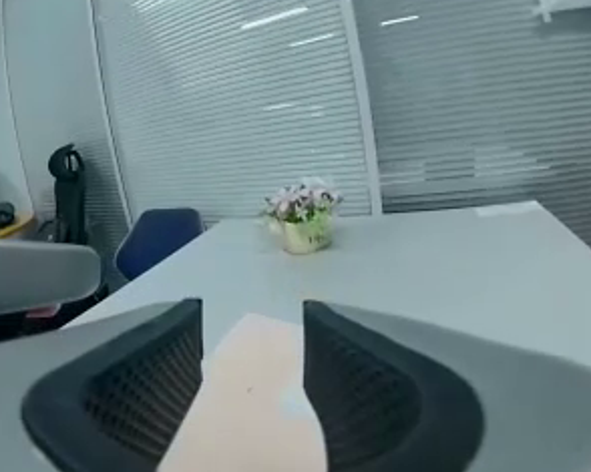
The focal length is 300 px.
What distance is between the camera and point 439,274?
561 mm

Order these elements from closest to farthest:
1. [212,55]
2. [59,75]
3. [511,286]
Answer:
[511,286] < [212,55] < [59,75]

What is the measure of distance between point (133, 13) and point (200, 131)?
1.916 ft

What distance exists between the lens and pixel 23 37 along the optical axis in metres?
1.100

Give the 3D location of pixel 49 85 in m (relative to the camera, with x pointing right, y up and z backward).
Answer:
(-1.320, 0.744, -1.154)

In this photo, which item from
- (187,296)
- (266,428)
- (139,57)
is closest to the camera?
(266,428)

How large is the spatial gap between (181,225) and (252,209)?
25.1 cm

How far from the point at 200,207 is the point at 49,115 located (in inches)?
43.73

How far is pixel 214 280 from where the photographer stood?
674mm

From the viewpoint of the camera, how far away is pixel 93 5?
2.909ft

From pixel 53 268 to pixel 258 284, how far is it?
54.5 centimetres

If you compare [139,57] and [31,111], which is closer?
[139,57]

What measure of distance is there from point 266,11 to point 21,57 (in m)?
1.691

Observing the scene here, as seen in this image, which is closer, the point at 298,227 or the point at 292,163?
the point at 298,227

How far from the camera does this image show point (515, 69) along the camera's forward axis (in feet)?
2.065

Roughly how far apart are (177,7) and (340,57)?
62.5cm

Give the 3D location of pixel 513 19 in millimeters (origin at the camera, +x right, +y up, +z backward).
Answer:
(591, 507, -573)

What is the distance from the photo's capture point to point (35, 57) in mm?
1122

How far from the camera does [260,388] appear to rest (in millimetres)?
326

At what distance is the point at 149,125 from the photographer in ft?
3.416

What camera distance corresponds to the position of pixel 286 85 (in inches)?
32.59

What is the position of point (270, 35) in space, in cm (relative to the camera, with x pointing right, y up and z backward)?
(-6.3, 59.8, -77.2)
